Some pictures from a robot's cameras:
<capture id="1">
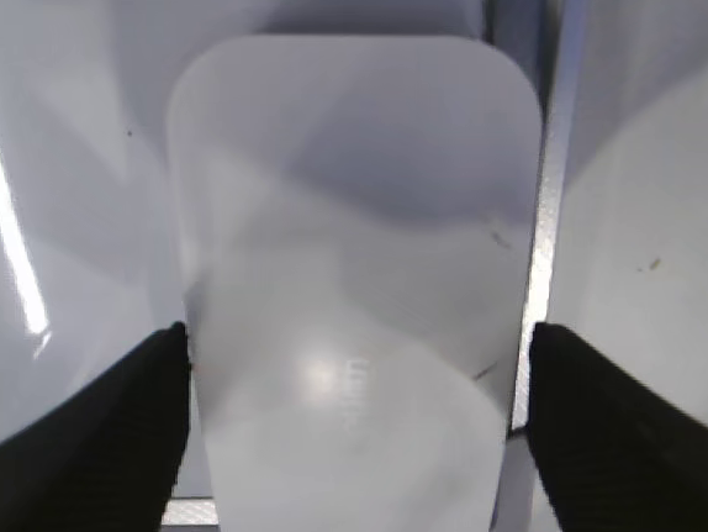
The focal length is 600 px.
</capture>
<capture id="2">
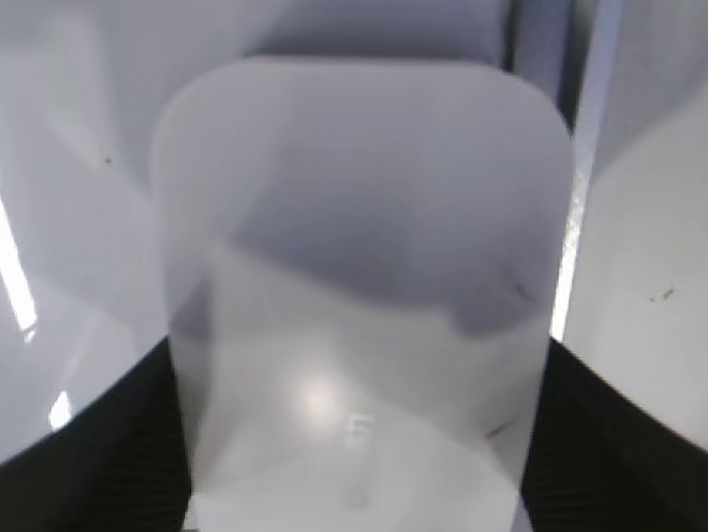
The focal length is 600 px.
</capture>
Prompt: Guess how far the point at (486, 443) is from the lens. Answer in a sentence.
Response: From the viewpoint of this photo, the point at (486, 443) is 0.11 m away.

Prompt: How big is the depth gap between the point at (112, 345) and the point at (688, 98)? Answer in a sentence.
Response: The front-to-back separation from the point at (688, 98) back to the point at (112, 345) is 0.02 m.

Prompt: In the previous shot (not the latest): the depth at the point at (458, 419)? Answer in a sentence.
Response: The depth at the point at (458, 419) is 0.12 m.

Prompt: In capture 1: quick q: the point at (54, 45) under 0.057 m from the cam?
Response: no

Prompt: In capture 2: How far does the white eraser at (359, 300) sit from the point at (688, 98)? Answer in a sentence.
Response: The direct distance between the point at (688, 98) and the white eraser at (359, 300) works out to 0.08 m.

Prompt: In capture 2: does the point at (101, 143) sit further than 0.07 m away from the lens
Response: yes

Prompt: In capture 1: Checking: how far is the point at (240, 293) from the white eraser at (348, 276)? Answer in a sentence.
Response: The distance from the point at (240, 293) to the white eraser at (348, 276) is 0.02 m.

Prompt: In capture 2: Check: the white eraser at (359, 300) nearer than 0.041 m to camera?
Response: no

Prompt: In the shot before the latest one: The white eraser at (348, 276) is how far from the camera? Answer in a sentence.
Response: In camera coordinates, the white eraser at (348, 276) has a depth of 0.11 m.

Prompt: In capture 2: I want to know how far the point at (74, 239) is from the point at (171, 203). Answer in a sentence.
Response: The estimated distance from the point at (171, 203) to the point at (74, 239) is 0.05 m.

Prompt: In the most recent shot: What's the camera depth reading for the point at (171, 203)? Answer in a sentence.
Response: The depth at the point at (171, 203) is 0.09 m.

